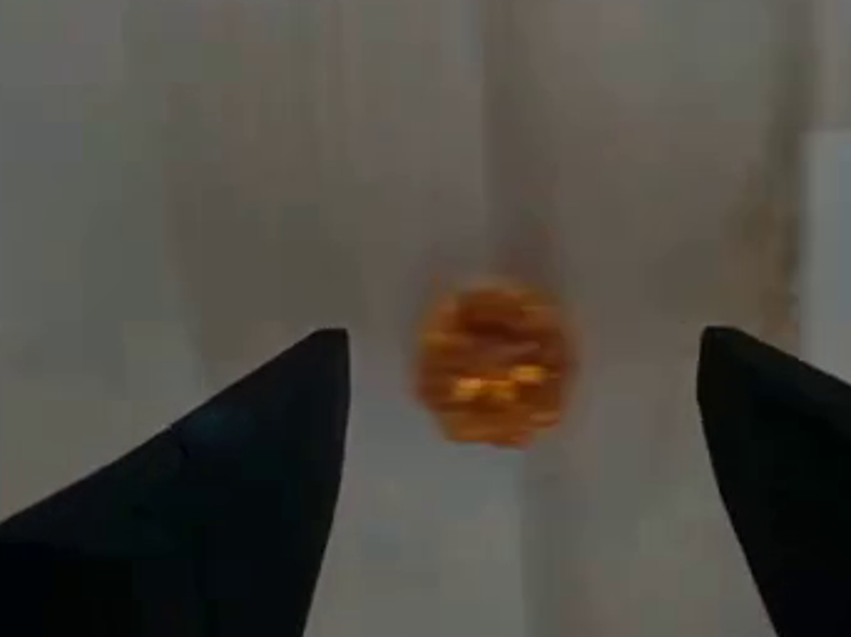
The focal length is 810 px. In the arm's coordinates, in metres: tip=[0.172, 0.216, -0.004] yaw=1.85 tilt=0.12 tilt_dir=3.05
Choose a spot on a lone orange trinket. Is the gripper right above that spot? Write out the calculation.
Lone orange trinket: at (493, 362)
Going straight down, the gripper lands at: (523, 338)
Offset right in the picture ≈ -0.004 m
Offset up in the picture ≈ -0.003 m
Picture right, in the arm's axes = (cos(yaw), sin(yaw)) = (cos(1.85), sin(1.85)) = (-0.276, 0.961)
Picture up, in the arm's axes = (-sin(yaw), cos(yaw)) = (-0.961, -0.276)
Move = offset right × picture right + offset up × picture up = -0.004 × (-0.276, 0.961) + (-0.003) × (-0.961, -0.276) = (0.004, -0.003) m
Target = tip + move = (0.172, 0.216) + (0.004, -0.003) = (0.176, 0.213) m
Length of the move = √(0.004² + (-0.003)²) = 0.005 m
Lined up (within 0.02 m)? 0.005 < 0.02, so yes
